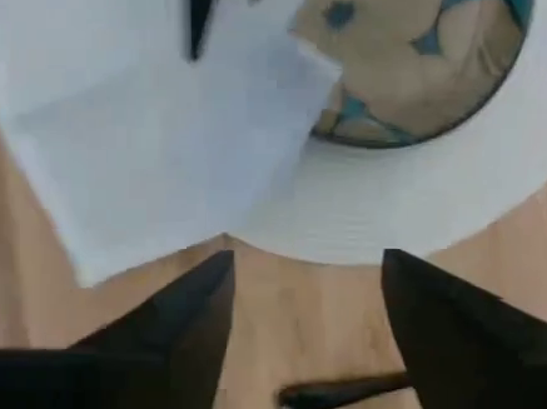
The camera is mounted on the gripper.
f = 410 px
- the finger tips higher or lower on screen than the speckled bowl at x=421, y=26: lower
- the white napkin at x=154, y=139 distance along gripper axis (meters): 0.145
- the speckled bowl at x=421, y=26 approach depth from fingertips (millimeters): 188
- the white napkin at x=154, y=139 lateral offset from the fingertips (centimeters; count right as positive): -7.9
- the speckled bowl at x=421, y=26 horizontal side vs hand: right
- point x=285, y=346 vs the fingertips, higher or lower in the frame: lower
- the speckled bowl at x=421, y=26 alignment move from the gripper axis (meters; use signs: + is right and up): [0.088, 0.066]
